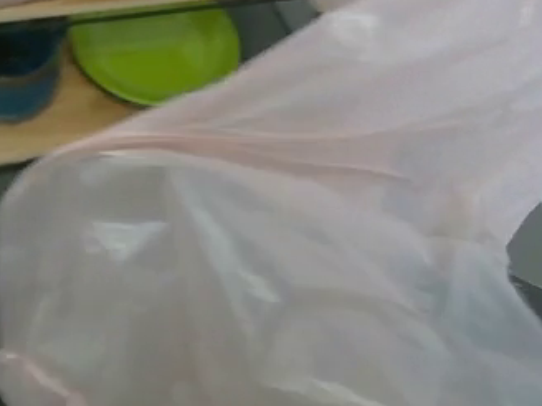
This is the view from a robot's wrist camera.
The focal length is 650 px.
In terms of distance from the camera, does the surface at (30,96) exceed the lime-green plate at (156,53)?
nope
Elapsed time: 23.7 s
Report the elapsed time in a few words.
23.7 seconds elapsed
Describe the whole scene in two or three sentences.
A large, pale, translucent sheet or bag of plastic fills most of the view, with creases and shiny highlights across it. Behind it at the upper left, a green plate and part of a blue dish sit on a light wooden shelf.
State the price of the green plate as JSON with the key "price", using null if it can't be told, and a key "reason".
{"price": null, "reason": "The price can't be told from the photo."}
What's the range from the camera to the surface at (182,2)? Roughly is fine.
42 cm
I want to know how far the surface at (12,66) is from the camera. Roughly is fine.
46 cm
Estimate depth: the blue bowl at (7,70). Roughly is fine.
46 cm
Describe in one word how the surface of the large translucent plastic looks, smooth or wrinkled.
Wrinkled
